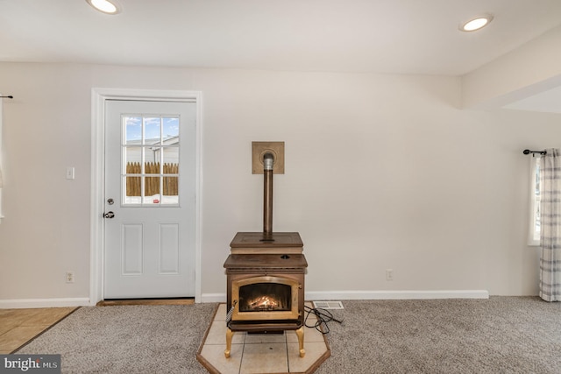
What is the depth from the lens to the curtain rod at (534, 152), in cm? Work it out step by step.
Edges: (522, 152), (546, 152)
Actual size across the view ~ 25.9 cm
Size in pixels = 546 - 522 = 24 px
Focal length ~ 260 px
Distance from the camera = focal length * actual size / size in pixels = 260 * 25.9 / 24 = 280.6 cm
